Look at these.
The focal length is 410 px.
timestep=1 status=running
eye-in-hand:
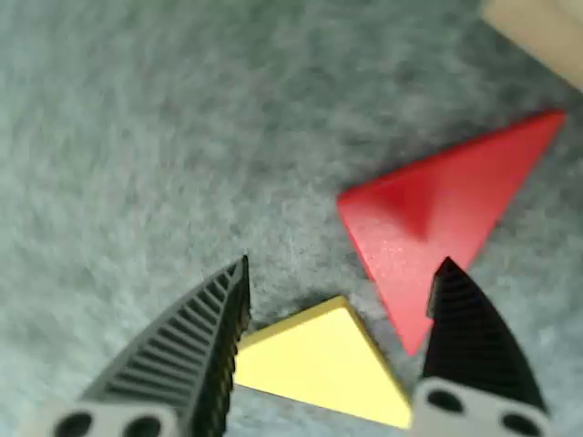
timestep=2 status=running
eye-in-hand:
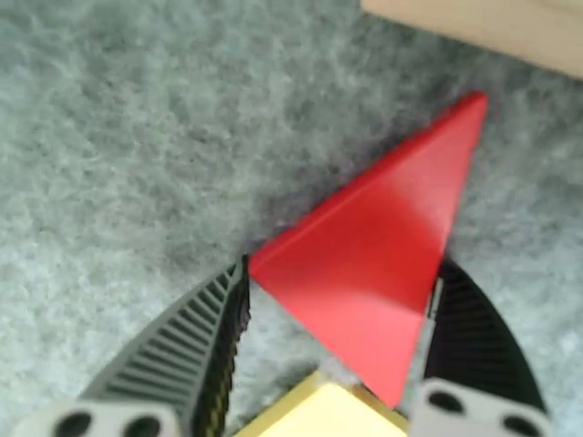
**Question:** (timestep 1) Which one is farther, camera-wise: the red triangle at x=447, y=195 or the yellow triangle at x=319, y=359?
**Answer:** The yellow triangle.

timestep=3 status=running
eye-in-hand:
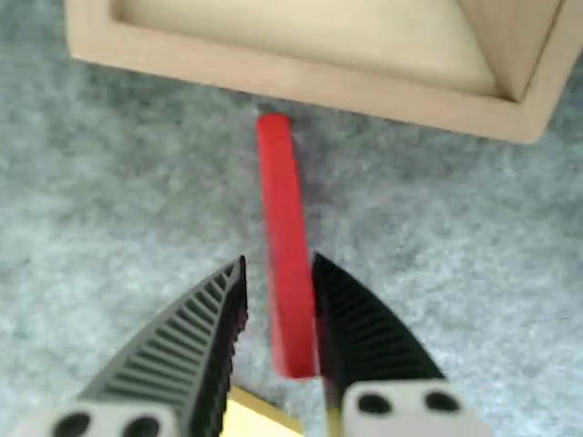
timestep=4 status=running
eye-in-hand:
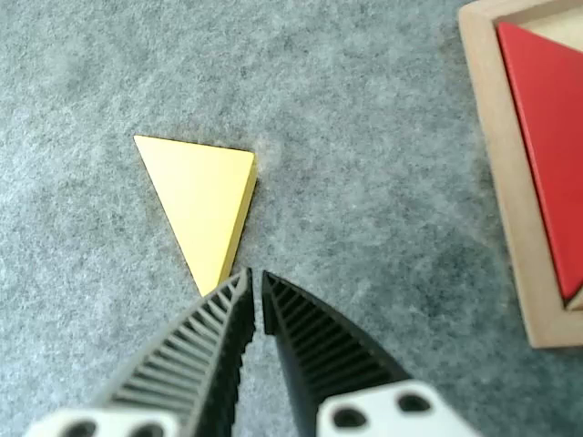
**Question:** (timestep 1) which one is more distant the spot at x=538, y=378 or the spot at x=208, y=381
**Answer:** The spot at x=538, y=378.

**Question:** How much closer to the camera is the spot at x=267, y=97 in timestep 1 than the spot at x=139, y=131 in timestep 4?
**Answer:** 71 millimeters.

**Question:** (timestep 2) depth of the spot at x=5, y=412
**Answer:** 149 millimeters.

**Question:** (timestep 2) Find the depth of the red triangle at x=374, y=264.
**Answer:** 113 millimeters.

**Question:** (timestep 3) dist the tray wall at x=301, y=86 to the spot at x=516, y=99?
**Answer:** 59 millimeters.

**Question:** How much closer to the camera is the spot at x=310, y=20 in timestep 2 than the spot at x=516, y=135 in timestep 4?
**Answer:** 46 millimeters.

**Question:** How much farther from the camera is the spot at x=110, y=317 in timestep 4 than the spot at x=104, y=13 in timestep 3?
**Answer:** 95 millimeters.

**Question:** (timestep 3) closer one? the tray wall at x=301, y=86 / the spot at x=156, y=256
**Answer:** The tray wall at x=301, y=86.

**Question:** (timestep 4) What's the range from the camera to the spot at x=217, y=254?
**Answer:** 168 millimeters.

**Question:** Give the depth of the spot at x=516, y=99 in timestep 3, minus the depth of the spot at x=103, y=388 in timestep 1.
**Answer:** 31 millimeters.

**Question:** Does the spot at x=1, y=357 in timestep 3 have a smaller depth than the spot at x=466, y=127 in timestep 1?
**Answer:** No.

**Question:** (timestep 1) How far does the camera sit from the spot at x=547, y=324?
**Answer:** 149 millimeters.

